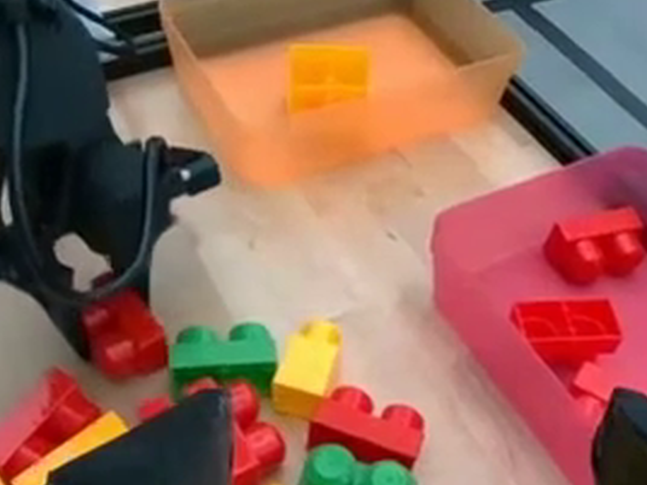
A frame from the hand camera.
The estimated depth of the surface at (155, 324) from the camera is 47.3 cm.
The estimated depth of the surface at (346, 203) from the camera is 59.7 cm.
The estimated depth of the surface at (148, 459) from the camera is 7.8 cm.
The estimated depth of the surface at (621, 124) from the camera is 201.1 cm.
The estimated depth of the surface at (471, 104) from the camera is 64.4 cm.
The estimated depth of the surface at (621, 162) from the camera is 55.4 cm.
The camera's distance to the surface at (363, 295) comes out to 53.7 cm.
